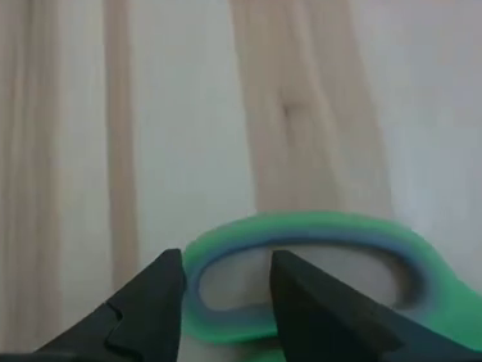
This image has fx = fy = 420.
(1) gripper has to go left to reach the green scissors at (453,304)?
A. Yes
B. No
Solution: B.
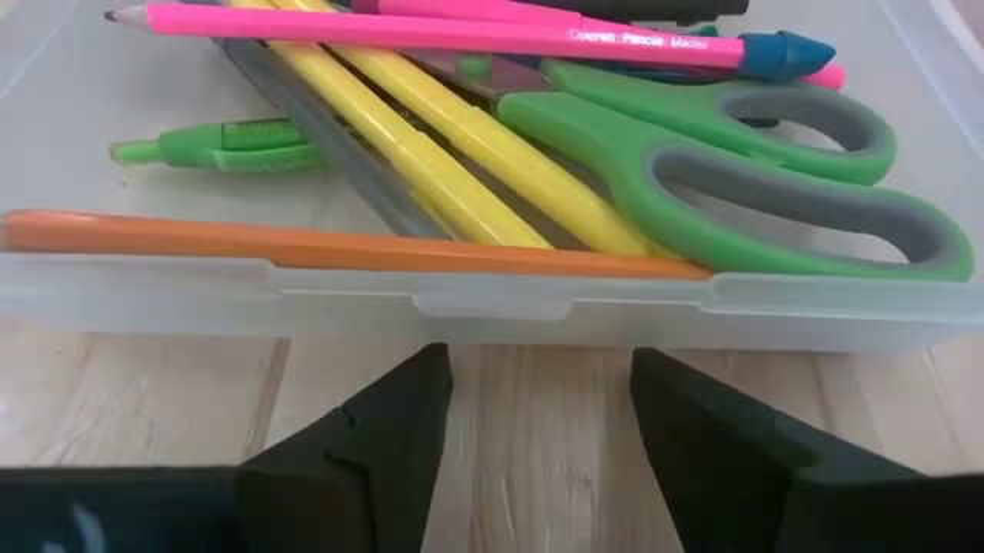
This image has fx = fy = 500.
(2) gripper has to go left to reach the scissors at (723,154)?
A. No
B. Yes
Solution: A.
